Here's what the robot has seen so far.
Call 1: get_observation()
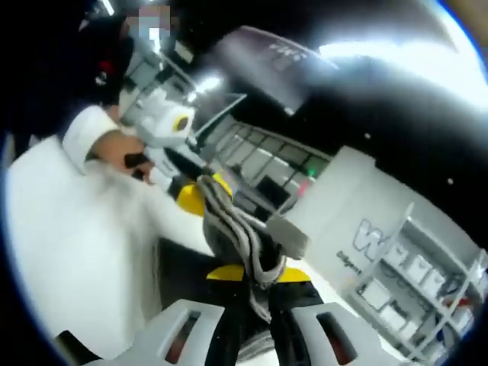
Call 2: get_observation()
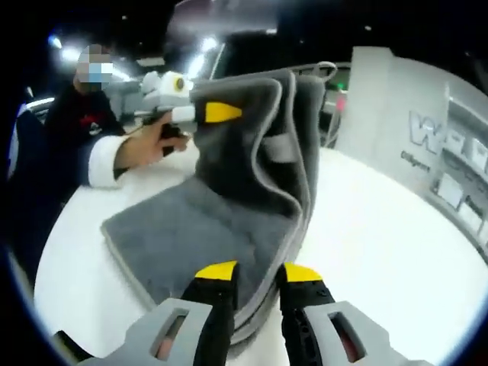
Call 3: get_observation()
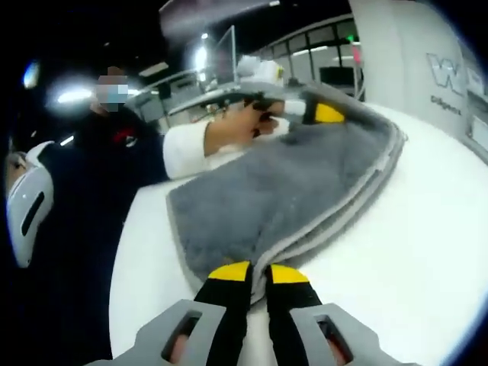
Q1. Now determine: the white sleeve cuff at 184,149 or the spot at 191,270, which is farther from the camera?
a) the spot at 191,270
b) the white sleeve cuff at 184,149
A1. b)

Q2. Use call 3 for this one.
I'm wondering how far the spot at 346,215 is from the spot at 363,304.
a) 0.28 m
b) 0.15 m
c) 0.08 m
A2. c)

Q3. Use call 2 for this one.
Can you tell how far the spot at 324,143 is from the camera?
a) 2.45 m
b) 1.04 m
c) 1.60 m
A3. a)

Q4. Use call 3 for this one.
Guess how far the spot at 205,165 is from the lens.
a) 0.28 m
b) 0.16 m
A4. a)

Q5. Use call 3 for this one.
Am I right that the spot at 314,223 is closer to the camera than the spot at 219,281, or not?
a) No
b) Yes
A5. a)

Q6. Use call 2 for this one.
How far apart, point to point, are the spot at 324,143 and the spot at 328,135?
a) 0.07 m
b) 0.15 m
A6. b)

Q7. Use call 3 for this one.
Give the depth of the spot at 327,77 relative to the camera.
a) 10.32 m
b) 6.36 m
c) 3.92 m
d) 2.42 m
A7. d)

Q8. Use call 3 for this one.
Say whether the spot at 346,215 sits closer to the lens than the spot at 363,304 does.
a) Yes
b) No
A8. b)

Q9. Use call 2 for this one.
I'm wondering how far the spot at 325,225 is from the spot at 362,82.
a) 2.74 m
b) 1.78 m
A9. a)

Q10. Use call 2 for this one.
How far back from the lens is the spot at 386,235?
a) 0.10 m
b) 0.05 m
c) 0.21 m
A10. c)

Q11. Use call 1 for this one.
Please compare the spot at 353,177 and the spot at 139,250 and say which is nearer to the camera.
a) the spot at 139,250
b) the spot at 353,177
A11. a)

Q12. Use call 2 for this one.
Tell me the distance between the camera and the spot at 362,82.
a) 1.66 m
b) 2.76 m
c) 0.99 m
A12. a)

